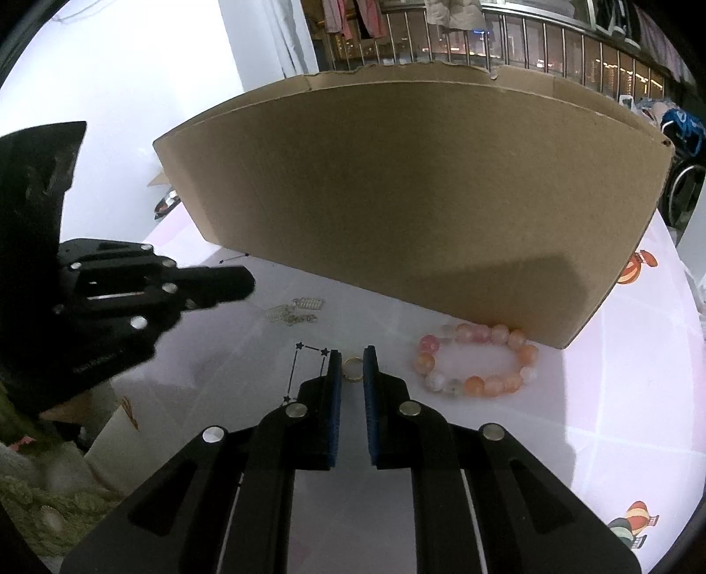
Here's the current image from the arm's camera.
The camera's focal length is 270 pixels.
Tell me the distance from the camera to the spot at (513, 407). 98 mm.
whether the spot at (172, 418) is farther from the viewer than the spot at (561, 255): Yes.
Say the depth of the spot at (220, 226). 190 mm.
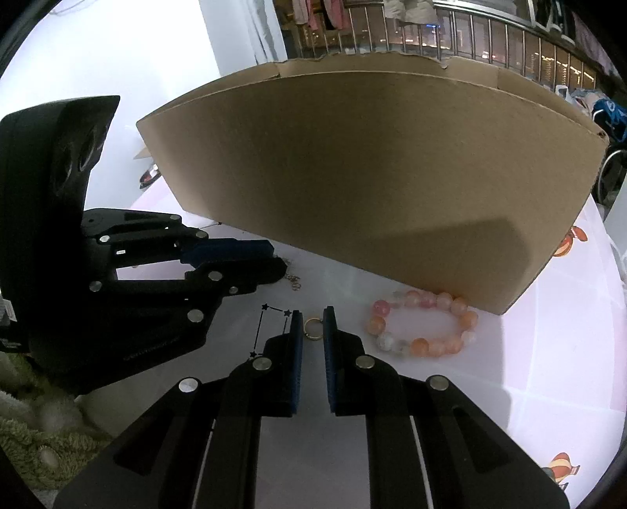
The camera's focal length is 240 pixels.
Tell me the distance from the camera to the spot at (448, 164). 66 mm.
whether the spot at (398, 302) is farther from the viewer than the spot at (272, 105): Yes.
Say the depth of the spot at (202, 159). 137 mm.
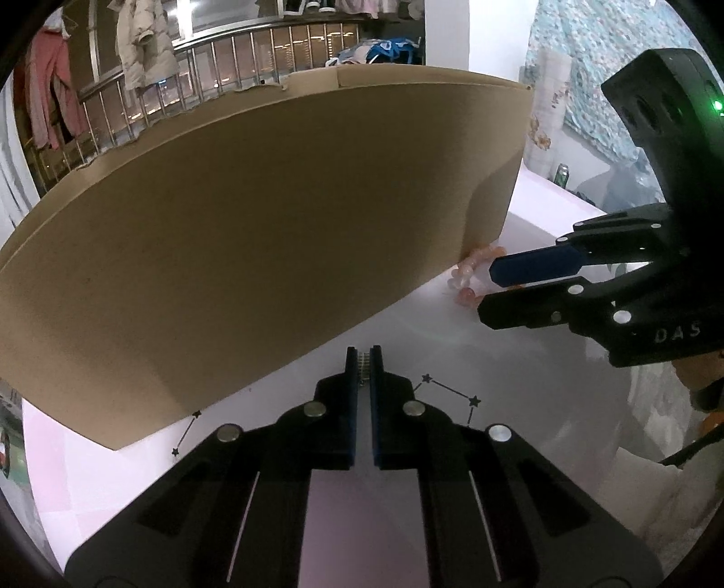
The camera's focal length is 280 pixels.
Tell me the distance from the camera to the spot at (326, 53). 1652 mm.
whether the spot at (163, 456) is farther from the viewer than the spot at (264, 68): No.
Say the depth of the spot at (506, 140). 118 mm.
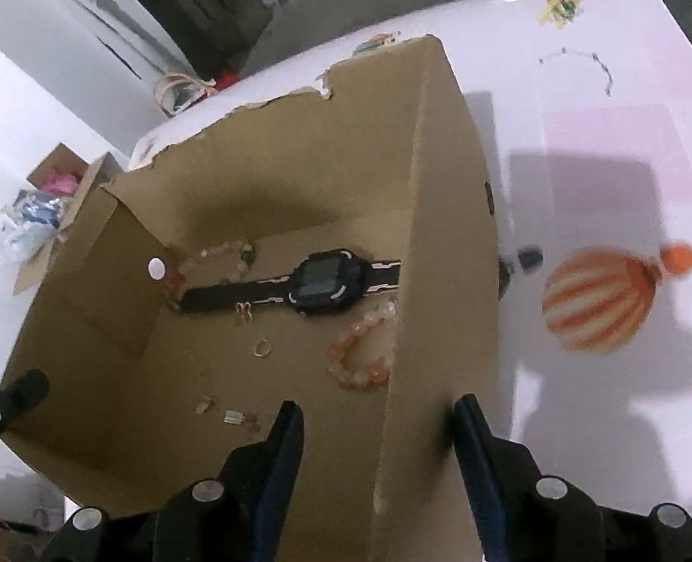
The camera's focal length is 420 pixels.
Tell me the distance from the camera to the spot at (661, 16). 240 mm.
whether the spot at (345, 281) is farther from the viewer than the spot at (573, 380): Yes.
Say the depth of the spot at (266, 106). 233 mm.
